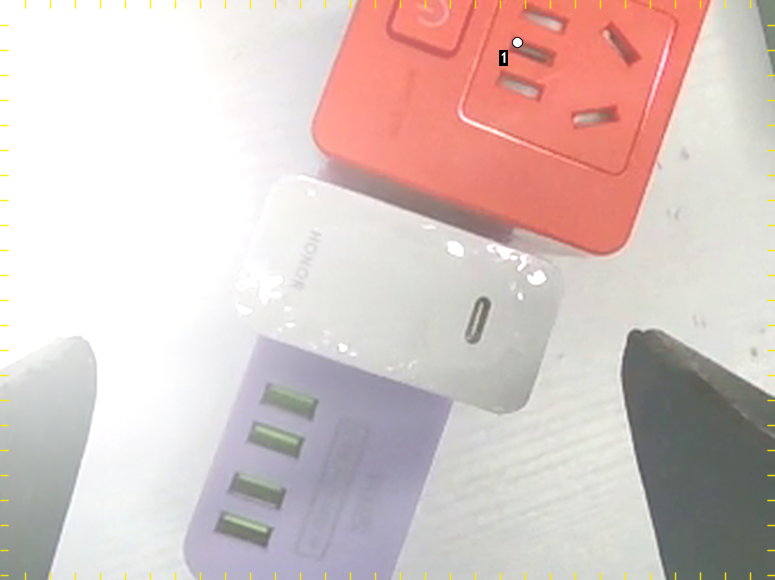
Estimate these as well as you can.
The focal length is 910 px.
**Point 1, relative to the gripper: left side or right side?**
right

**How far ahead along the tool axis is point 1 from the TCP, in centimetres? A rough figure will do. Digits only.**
4

